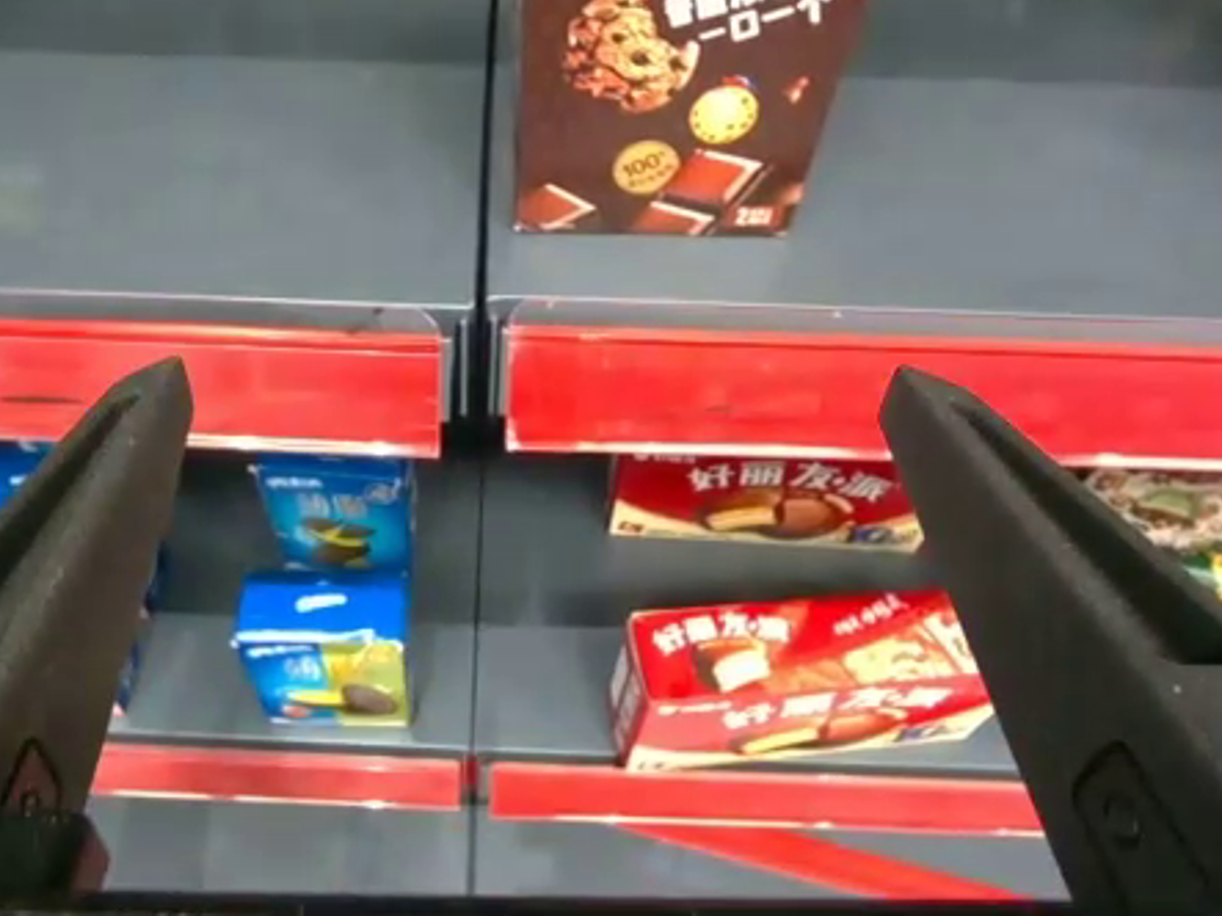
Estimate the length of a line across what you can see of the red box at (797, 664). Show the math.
Real size ≈ 10.2 cm
Opposite edges: (792, 599), (804, 754)
Size in the image = √((804 - 792)² + (754 - 599)²) = 155 px
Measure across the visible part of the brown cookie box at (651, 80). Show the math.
Real size ≈ 9.5 cm
Opposite edges: (522, 80), (837, 80)
Size in the image = 837 - 522 = 315 px
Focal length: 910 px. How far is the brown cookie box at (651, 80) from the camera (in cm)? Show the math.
Depth = focal length · real size / size in the image = 910 · 9.5 / 315 = 27.4 cm
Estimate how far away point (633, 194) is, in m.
0.298
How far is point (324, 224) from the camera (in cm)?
30.9
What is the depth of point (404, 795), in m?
0.600
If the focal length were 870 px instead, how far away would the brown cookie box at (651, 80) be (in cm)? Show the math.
Depth = focal length · real size / size in the image = 870 · 9.5 / 315 = 26.2 cm
